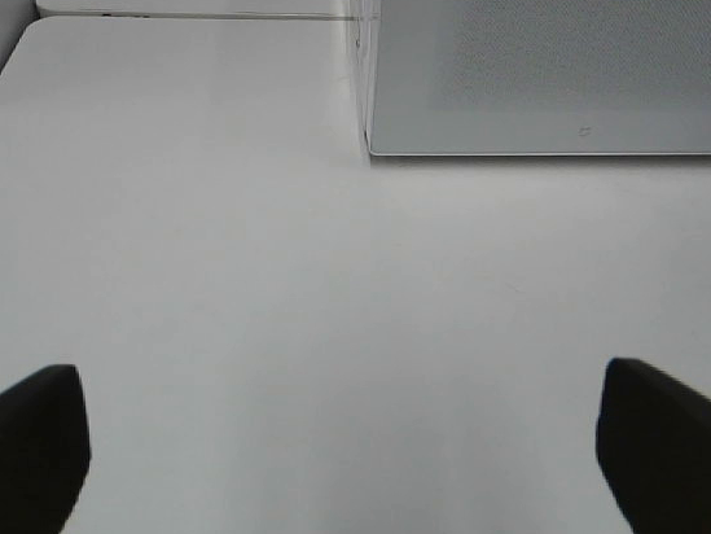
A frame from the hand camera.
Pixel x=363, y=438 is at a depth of 0.391 m.
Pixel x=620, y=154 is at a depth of 0.542 m.
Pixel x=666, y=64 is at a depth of 0.476 m.
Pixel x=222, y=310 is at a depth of 0.446 m.
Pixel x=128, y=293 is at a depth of 0.454 m.
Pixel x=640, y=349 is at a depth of 0.435 m.
